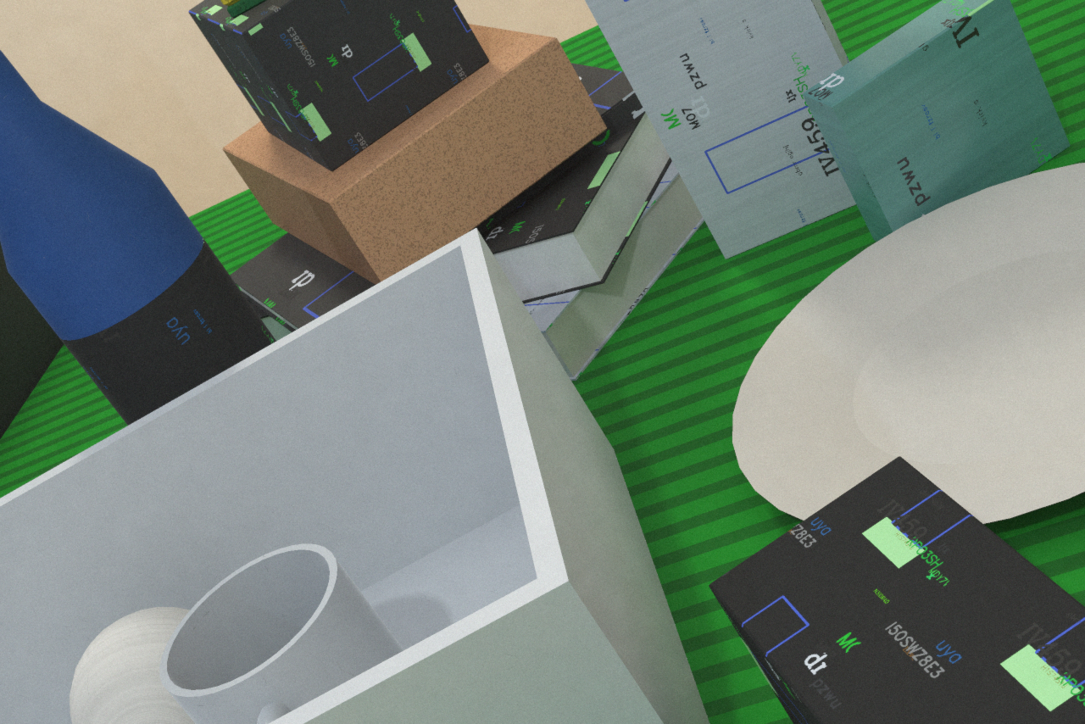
**Question:** Estimate depth: the box near (x=341, y=65). I need it in centimeters. Write numbers in words.
**Answer:** Seventy-nine centimetres

**Question:** Next, the distance between the box near (x=341, y=65) and the spot at pixel (x=737, y=401). I need it in centimeters. Write numbers in words.
**Answer:** Twenty-six centimetres

**Question:** How far away from the viewer does the spot at pixel (x=347, y=661) sit in centimeters? Write numbers in words.
**Answer:** Fifty-five centimetres

**Question:** Which object lies further away from the lens, the spot at pixel (x=1011, y=612) or the spot at pixel (x=20, y=148)?
**Answer:** The spot at pixel (x=20, y=148)

**Question:** What's the distance to the spot at pixel (x=630, y=685) from the camera position in centimeters? Write numbers in words.
**Answer:** Forty-six centimetres

**Question:** Find the distance between the spot at pixel (x=743, y=308) and the camera. I need it in centimeters. Write numbers in words.
**Answer:** Seventy-seven centimetres

**Question:** Say the depth of the spot at pixel (x=179, y=256). I need it in centimeters. Write numbers in words.
**Answer:** Seventy-one centimetres

